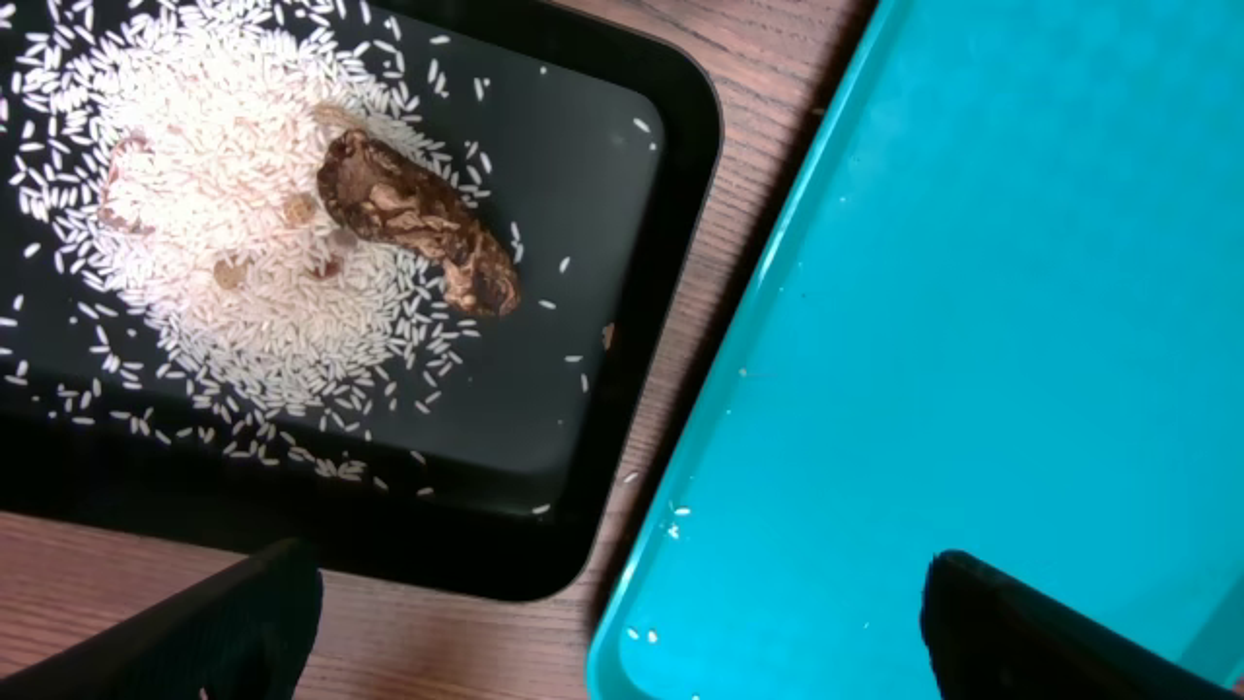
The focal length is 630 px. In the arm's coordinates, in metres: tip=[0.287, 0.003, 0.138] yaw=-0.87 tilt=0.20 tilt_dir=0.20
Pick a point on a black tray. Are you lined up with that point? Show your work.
Black tray: at (519, 457)
Where the gripper would land: (584, 337)
Gap right in the image ≈ -0.024 m
Gap up in the image ≈ -0.049 m
Image right, in the arm's axes = (cos(yaw), sin(yaw)) = (cos(-0.87), sin(-0.87)) = (0.645, -0.764)
Image up, in the arm's axes = (-sin(yaw), cos(yaw)) = (0.764, 0.645)
Move = gap right · image right + gap up · image up = -0.024 · (0.645, -0.764) + (-0.049) · (0.764, 0.645) = (-0.053, -0.013) m
Goal = tip + move = (0.287, 0.003) + (-0.053, -0.013) = (0.234, -0.010) m
Length of the move = √((-0.053)² + (-0.013)²) = 0.055 m
Lined up (within 0.02 m)? 0.055 ≥ 0.02, so no
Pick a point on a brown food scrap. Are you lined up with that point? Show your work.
Brown food scrap: at (385, 197)
Where the gripper would land: (584, 337)
Gap right in the image ≈ -0.060 m
Gap up in the image ≈ 0.050 m
Image right, in the arm's axes = (cos(yaw), sin(yaw)) = (cos(-0.87), sin(-0.87)) = (0.645, -0.764)
Image up, in the arm's axes = (-sin(yaw), cos(yaw)) = (0.764, 0.645)
Move = gap right · image right + gap up · image up = -0.060 · (0.645, -0.764) + 0.050 · (0.764, 0.645) = (0.000, 0.078) m
Goal = tip + move = (0.287, 0.003) + (0.000, 0.078) = (0.287, 0.081) m
Length of the move = √(0.000² + 0.078²) = 0.078 m
Lined up (within 0.02 m)? 0.078 ≥ 0.02, so no
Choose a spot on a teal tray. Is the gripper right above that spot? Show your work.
Teal tray: at (974, 395)
Where the gripper would land: (584, 337)
Gap right in the image ≈ 0.158 m
Gap up in the image ≈ -0.027 m
Image right, in the arm's axes = (cos(yaw), sin(yaw)) = (cos(-0.87), sin(-0.87)) = (0.645, -0.764)
Image up, in the arm's axes = (-sin(yaw), cos(yaw)) = (0.764, 0.645)
Move = gap right · image right + gap up · image up = 0.158 · (0.645, -0.764) + (-0.027) · (0.764, 0.645) = (0.081, -0.138) m
Goal = tip + move = (0.287, 0.003) + (0.081, -0.138) = (0.368, -0.135) m
Length of the move = √(0.081² + (-0.138)²) = 0.160 m
Lined up (within 0.02 m)? 0.160 ≥ 0.02, so no
